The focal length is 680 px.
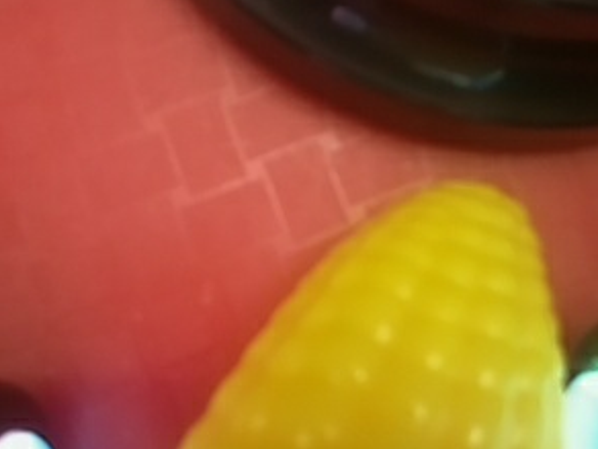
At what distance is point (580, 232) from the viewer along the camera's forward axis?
7.2 cm

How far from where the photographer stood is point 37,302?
6.7 centimetres

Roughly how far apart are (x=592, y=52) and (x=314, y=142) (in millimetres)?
28

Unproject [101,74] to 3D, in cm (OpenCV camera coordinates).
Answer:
(-2.1, -1.6, 7.0)

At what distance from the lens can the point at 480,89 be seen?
0.202 feet

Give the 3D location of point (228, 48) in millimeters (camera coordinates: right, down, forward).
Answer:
(-8, -19, 71)

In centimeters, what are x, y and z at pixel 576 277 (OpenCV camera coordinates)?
(3.0, 0.6, 7.1)

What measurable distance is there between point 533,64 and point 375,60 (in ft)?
0.047

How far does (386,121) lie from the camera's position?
7.1 cm

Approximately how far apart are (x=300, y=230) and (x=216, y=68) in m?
0.019

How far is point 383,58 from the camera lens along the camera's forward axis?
0.060 metres

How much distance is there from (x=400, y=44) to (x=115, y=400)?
4.3 cm

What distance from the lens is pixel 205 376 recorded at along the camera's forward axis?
0.068 m

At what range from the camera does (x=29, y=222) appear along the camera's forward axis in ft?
0.223

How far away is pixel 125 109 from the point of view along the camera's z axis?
0.229 feet

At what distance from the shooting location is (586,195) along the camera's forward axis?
0.072m
